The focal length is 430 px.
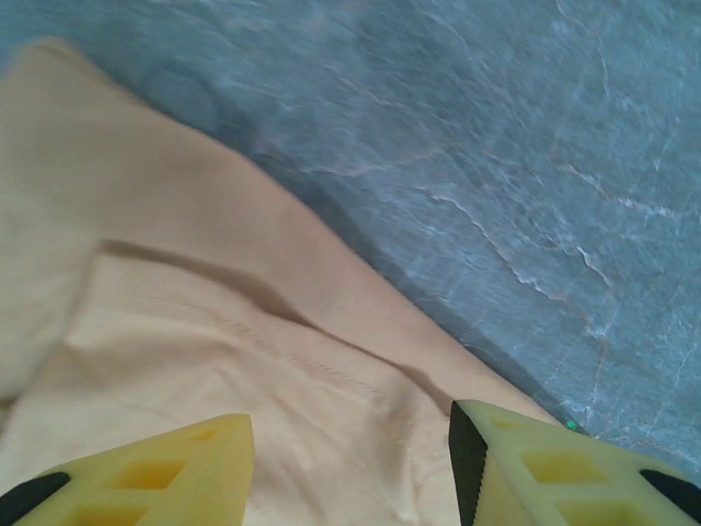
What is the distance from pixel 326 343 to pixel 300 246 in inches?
1.32

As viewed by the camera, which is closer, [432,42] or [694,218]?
[432,42]

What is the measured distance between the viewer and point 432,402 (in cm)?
15.5

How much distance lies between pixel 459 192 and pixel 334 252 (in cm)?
4.9

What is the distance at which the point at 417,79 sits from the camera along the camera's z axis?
13.7cm

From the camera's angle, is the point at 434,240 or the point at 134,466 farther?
the point at 434,240

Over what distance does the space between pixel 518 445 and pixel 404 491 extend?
111 mm

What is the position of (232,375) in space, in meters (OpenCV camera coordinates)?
(-0.038, 0.038, 0.147)

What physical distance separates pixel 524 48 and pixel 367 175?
6.6 cm

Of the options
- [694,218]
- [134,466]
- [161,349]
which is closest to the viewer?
[134,466]

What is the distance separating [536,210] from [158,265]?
0.13 metres

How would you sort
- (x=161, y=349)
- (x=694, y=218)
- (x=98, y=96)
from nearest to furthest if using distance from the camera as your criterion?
(x=98, y=96)
(x=161, y=349)
(x=694, y=218)

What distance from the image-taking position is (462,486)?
0.278ft

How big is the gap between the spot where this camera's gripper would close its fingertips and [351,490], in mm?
89

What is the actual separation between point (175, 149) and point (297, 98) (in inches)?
1.57

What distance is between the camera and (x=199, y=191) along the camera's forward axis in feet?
0.41

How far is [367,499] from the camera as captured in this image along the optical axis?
0.546 ft

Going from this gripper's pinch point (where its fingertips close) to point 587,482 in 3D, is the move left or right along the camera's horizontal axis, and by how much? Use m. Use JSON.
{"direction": "right", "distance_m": 0.034}

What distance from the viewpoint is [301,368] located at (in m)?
0.14

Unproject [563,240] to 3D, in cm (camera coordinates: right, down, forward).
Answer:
(8.2, -0.9, 16.2)

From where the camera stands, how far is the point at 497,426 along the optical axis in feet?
0.26

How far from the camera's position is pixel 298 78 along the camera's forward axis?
0.431ft

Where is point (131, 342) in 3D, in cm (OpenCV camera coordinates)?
(-6.6, 2.4, 13.2)

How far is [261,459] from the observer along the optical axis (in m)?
0.15

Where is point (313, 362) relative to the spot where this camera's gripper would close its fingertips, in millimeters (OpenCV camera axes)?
(-12, -2, 50)

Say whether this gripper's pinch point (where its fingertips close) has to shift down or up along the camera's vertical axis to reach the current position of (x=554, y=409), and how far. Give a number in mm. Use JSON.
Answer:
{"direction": "down", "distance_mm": 28}

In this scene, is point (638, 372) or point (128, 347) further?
point (638, 372)
